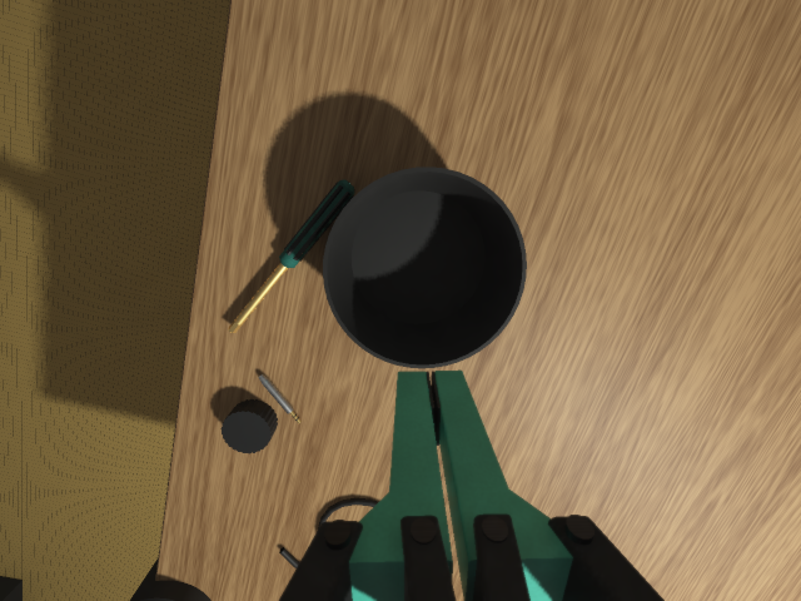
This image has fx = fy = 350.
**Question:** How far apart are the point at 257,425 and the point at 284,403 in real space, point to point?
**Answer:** Approximately 2.7 centimeters

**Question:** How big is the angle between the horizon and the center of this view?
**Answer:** Approximately 75 deg

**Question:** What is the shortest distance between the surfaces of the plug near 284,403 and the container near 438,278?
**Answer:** Approximately 10.5 centimeters

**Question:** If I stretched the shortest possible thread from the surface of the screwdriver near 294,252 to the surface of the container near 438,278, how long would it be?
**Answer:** Approximately 1.2 centimeters

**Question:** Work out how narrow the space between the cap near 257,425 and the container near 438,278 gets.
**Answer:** Approximately 12.3 centimeters

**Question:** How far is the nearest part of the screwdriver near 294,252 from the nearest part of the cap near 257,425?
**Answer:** Approximately 6.5 centimeters

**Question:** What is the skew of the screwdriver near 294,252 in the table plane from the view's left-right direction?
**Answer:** Approximately 49 deg

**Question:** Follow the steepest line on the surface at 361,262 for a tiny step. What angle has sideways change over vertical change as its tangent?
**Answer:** Approximately 90 deg

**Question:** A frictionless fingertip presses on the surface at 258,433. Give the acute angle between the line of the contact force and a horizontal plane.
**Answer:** Approximately 90 deg

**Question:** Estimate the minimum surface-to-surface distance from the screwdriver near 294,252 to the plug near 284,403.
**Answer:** Approximately 4.2 centimeters

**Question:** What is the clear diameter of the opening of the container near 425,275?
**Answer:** Approximately 12.2 centimeters

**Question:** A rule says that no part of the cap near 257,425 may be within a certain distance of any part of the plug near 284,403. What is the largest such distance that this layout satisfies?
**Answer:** Approximately 1.0 centimeters

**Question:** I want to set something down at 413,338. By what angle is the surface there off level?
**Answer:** Approximately 80 deg

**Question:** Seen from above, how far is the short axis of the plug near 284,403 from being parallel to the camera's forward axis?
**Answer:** Approximately 57 deg

